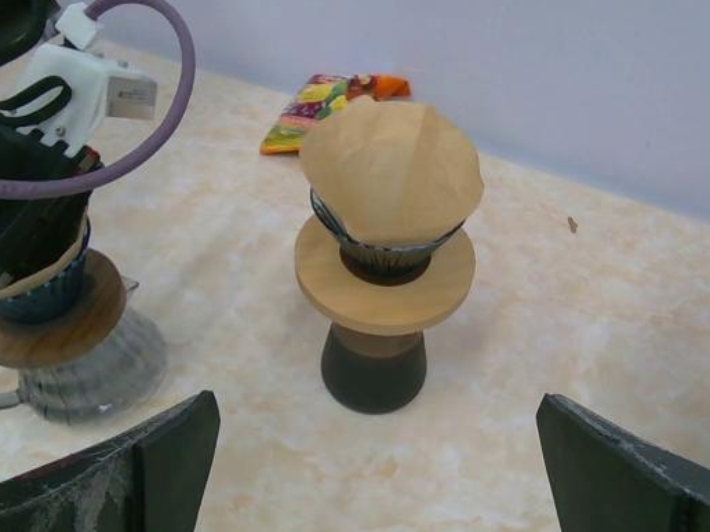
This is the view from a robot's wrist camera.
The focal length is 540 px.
Is the round wooden collar located at <7, 343> located on the left relative to the gripper in this image? (Y/N) Answer: Y
How far to go forward till I'm level with the round wooden collar located at <7, 343> in meters? Answer: 0.132 m
